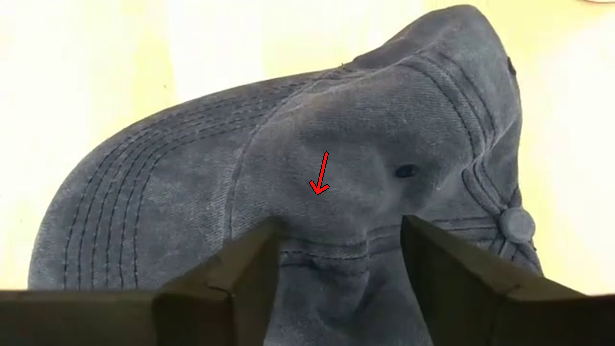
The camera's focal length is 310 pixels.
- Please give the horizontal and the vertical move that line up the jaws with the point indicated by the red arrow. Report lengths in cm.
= 0.7 to the left / 1.2 up
